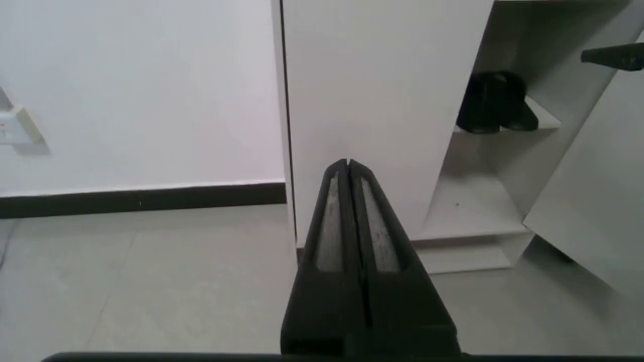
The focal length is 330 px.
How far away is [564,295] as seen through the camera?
61.0 cm

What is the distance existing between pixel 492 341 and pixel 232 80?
0.623 metres

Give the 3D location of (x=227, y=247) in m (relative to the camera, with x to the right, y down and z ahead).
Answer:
(-0.186, 0.125, 0.651)

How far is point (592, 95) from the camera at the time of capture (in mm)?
425

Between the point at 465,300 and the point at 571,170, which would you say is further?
the point at 465,300

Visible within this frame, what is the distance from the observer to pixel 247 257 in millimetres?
637

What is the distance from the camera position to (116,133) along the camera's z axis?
1.954ft

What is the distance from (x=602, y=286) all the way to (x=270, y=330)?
0.636m

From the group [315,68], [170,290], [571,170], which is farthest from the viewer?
[170,290]

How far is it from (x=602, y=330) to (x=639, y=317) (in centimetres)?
8.5

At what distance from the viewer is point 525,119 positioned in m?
0.462

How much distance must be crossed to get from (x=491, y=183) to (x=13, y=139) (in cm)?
86.3

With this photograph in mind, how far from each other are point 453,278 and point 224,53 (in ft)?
1.899

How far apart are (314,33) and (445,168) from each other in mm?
433

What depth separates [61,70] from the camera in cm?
52.4

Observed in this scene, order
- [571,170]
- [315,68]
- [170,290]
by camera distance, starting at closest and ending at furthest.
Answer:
[315,68] → [571,170] → [170,290]

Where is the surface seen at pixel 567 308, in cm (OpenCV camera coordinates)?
(44.9, 22.6, 59.3)

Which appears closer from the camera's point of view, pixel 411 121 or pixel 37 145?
pixel 411 121

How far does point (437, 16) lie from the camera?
0.320m

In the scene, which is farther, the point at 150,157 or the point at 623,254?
the point at 150,157

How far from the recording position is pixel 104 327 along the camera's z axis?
54.0cm

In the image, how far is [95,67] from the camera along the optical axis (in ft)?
1.724

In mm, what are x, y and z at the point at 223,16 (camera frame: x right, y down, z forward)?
(-150, -258, 500)
